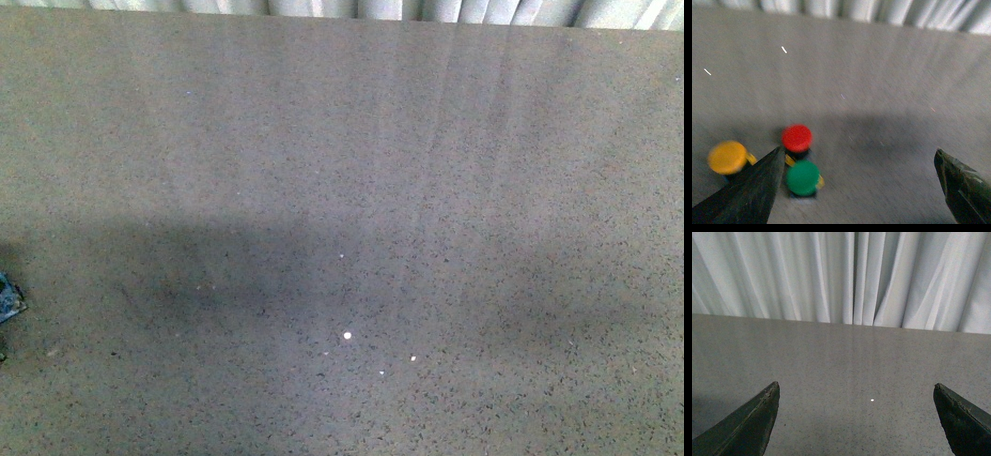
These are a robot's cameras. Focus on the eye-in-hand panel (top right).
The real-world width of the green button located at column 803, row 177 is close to 4.0 centimetres.
